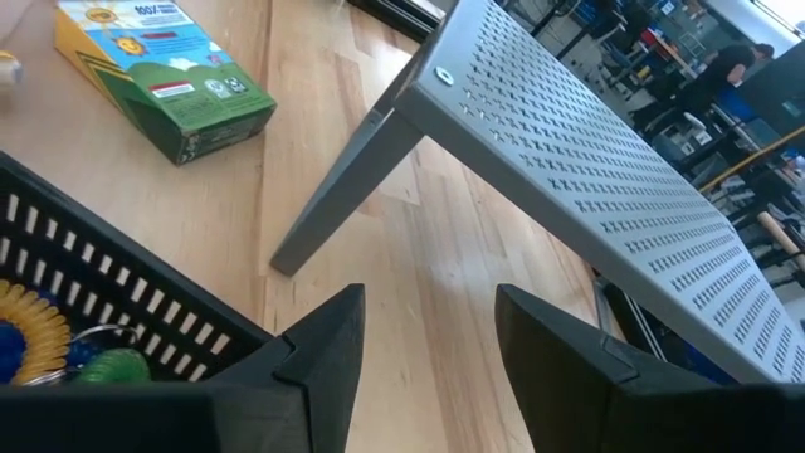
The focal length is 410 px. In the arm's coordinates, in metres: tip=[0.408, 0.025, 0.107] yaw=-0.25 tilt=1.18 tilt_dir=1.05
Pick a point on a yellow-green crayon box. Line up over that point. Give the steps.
Yellow-green crayon box: at (146, 55)
Spot straight below the gripper: (273, 420)
Gap right in the picture ≈ -0.123 m
Gap up in the picture ≈ 0.163 m
Picture right, in the arm's axes = (cos(yaw), sin(yaw)) = (cos(-0.25), sin(-0.25)) = (0.969, -0.247)
Picture up, in the arm's axes = (-sin(yaw), cos(yaw)) = (0.247, 0.969)
Move = gap right · picture right + gap up · picture up = -0.123 · (0.969, -0.247) + 0.163 · (0.247, 0.969) = (-0.079, 0.188) m
Goal = tip + move = (0.408, 0.025) + (-0.079, 0.188) = (0.329, 0.213) m
Distance to move = √((-0.079)² + 0.188²) = 0.204 m
Lined up before the move (within 0.02 m)? 0.204 ≥ 0.02, so no
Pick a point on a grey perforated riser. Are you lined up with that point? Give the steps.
Grey perforated riser: at (518, 118)
Spot straight below the gripper: (273, 420)
Gap right in the picture ≈ 0.042 m
Gap up in the picture ≈ 0.105 m
Picture right, in the arm's axes = (cos(yaw), sin(yaw)) = (cos(-0.25), sin(-0.25)) = (0.969, -0.247)
Picture up, in the arm's axes = (-sin(yaw), cos(yaw)) = (0.247, 0.969)
Move = gap right · picture right + gap up · picture up = 0.042 · (0.969, -0.247) + 0.105 · (0.247, 0.969) = (0.067, 0.091) m
Goal = tip + move = (0.408, 0.025) + (0.067, 0.091) = (0.475, 0.116) m
Distance to move = √(0.067² + 0.091²) = 0.113 m
Lined up (within 0.02 m)? 0.113 ≥ 0.02, so no
